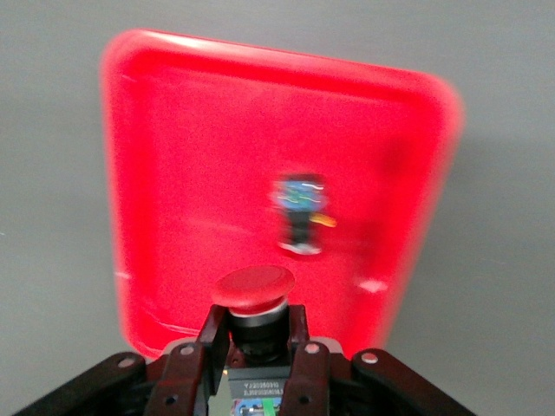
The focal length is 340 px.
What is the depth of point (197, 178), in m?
0.305
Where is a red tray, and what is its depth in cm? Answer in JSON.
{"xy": [209, 119], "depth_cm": 28.2}
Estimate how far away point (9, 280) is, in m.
0.375
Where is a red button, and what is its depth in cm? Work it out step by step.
Position in the image: (251, 290)
Edges: (212, 293), (292, 288)
Apparent size = sqrt((292 - 212)**2 + (293 - 288)**2) = 80 px
Physical size ~ 3.5 cm
Distance = focal length * physical size / apparent size = 340 * 3.5 / 80 = 14.9 cm
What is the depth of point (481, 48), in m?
0.247
